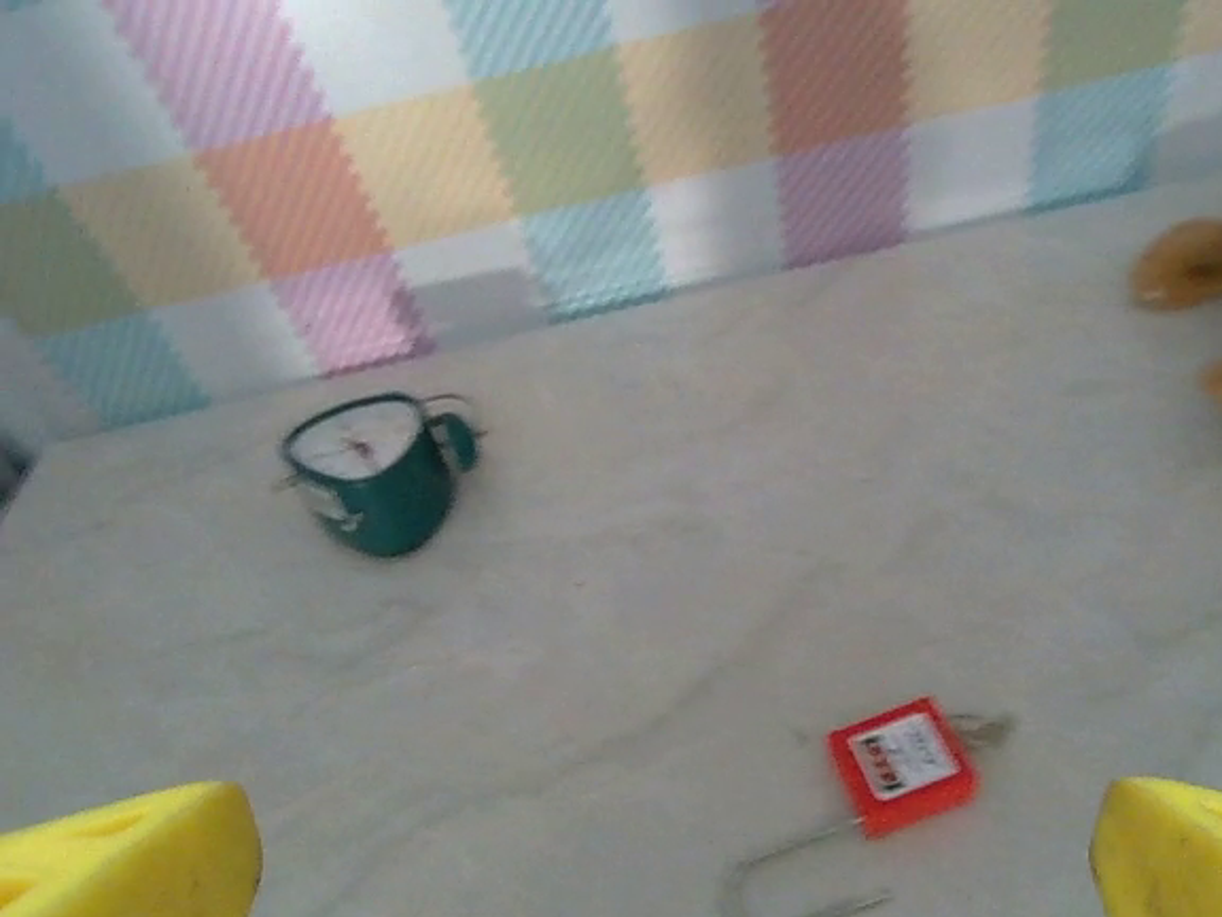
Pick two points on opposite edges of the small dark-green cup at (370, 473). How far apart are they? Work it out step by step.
Actual span ≈ 8.8 cm
Edge pixels: (320, 524), (430, 415)
Span in pixels = √((430 - 320)² + (524 - 415)²) = 155 px
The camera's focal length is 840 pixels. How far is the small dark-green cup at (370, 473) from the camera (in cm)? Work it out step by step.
Distance = focal length · actual span / span in pixels = 840 · 8.8 / 155 = 47.7 cm
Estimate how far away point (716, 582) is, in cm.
41.5
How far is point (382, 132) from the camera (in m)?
0.505
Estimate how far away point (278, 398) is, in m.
0.605
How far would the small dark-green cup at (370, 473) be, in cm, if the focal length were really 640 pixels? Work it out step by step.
Distance = focal length · actual span / span in pixels = 640 · 8.8 / 155 = 36.3 cm
